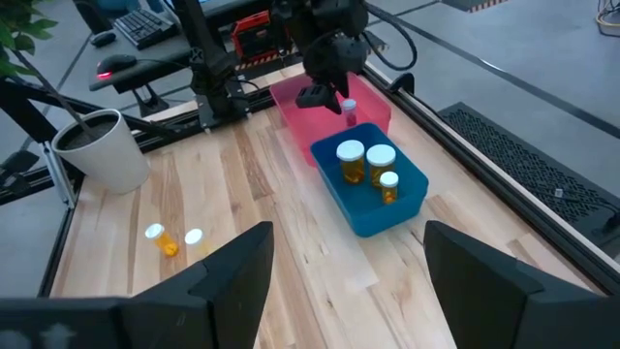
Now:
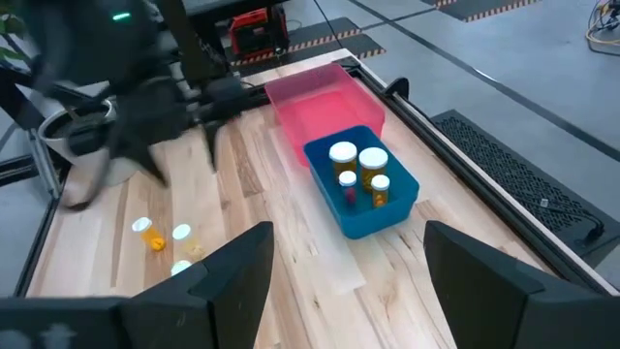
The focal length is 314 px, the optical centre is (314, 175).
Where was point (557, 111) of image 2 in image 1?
[568, 99]
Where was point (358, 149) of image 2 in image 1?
[366, 147]
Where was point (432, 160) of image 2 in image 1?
[441, 154]
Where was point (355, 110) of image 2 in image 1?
[360, 107]
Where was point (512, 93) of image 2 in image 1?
[521, 82]
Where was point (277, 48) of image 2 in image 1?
[280, 50]
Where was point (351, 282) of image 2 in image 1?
[363, 280]
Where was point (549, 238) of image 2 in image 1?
[565, 229]
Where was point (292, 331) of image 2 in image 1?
[306, 331]
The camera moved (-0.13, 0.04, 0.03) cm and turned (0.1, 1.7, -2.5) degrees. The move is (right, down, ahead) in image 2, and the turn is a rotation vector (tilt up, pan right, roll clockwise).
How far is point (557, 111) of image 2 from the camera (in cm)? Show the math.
In image 1: (568, 99)
Lens distortion: small
With the camera's turn undone = (568, 99) rotated by (-0.1, -1.7, 2.5) degrees = (556, 112)
Disparity in x = 556 − 557 = -1 px, too small to triangulate
Depth by eye ≈ 190.4 cm
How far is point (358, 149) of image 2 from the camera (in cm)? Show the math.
In image 1: (366, 147)
Lens distortion: small
With the camera's turn undone = (366, 147) rotated by (-0.1, -1.7, 2.5) degrees = (358, 150)
Disparity in y = 150 − 149 = 1 px, too small to triangulate
Depth by eye ≈ 61.6 cm
